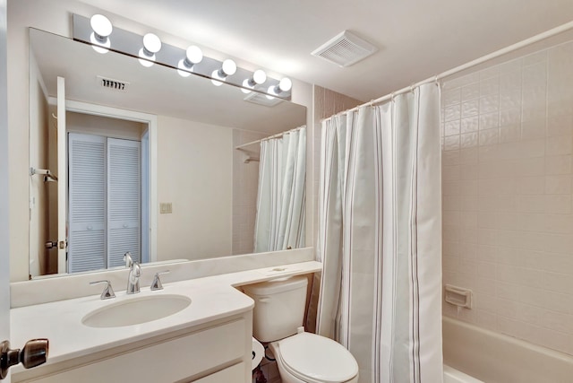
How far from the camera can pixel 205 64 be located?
1.64 m

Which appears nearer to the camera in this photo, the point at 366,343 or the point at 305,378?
the point at 305,378

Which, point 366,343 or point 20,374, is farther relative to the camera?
point 366,343

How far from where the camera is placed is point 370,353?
1573 millimetres

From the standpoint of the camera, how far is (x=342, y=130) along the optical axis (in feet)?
5.99

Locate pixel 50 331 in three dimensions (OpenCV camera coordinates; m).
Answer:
(-0.83, 0.49, 0.91)

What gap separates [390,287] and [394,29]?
146 cm

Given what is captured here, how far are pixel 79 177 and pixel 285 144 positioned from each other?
129 cm

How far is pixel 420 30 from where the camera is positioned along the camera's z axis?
146 cm

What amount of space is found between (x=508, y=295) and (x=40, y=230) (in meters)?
2.64

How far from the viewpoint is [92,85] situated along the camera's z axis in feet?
4.35

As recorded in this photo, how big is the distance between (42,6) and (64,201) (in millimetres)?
883

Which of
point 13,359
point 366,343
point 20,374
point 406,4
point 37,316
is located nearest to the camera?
point 13,359

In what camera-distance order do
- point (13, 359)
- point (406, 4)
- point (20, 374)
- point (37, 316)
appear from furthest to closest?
point (406, 4)
point (37, 316)
point (20, 374)
point (13, 359)

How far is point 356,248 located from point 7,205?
5.07 ft

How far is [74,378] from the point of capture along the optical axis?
2.66ft

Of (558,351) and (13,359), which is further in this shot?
(558,351)

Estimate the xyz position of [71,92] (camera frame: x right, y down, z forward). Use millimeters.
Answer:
(-1053, -482, 1274)

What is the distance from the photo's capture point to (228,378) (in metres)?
1.09

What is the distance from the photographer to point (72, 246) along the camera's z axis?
1.27m

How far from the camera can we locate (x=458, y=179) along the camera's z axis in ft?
6.27

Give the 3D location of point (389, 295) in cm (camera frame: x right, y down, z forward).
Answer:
(60, 60, 152)

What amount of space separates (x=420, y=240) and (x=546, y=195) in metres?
0.90
